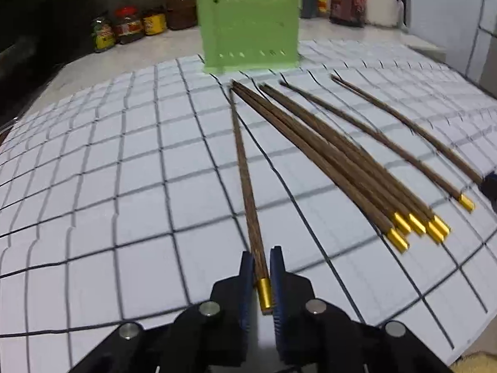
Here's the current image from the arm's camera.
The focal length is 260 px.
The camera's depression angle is 46 deg.
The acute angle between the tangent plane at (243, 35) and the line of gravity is 0 deg.
